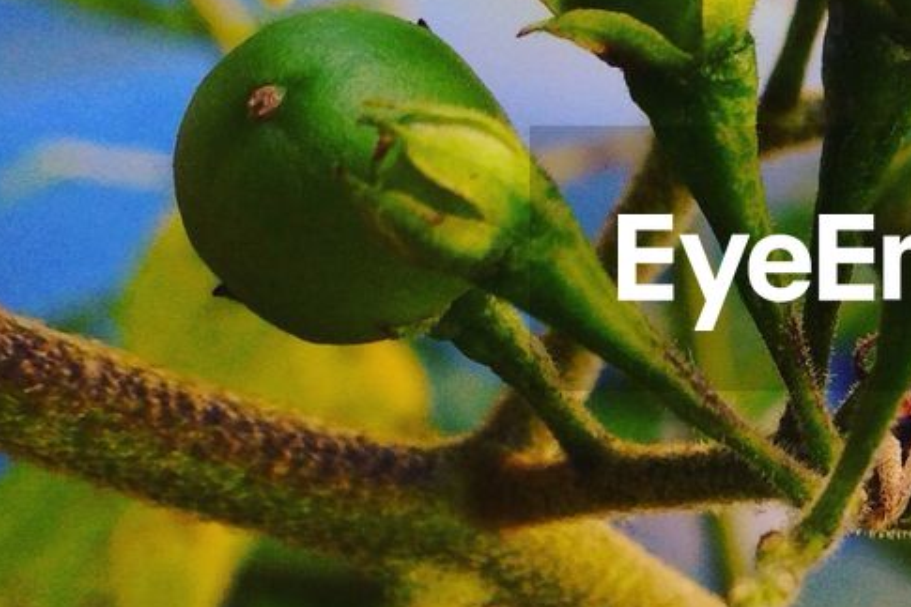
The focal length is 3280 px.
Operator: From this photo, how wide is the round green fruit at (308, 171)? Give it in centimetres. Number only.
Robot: 1.1
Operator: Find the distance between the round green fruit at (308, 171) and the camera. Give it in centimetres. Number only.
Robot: 11.1
